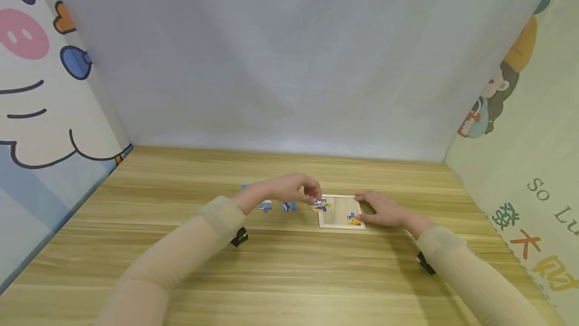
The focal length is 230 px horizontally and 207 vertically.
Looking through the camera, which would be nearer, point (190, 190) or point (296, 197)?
point (296, 197)

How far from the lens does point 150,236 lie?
494 mm

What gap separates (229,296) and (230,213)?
18.6 centimetres

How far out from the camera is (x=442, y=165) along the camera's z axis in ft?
2.454

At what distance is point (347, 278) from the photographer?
1.475 feet

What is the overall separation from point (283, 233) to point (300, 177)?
158 millimetres

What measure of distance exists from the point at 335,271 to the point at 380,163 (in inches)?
16.24

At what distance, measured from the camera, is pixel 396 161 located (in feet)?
2.442

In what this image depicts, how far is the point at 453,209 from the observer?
24.20 inches

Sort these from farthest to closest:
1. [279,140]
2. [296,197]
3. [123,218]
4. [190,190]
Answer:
[279,140], [190,190], [123,218], [296,197]

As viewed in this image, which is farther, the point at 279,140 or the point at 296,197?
the point at 279,140

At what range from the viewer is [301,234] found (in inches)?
20.54

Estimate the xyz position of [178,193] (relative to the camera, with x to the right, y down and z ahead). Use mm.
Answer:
(-298, 85, 599)

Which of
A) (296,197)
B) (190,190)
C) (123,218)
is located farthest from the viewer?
(190,190)

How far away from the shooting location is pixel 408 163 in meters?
0.743

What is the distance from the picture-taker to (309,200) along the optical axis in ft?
1.587

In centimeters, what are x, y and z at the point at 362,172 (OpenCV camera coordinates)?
(21.2, 3.0, 70.9)

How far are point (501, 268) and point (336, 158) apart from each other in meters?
0.474

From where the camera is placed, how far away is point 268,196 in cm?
42.0

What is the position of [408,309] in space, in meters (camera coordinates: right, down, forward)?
(0.211, 0.296, 0.423)

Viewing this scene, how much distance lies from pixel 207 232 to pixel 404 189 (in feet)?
1.831

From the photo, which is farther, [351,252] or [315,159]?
[315,159]

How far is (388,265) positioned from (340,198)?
0.670ft
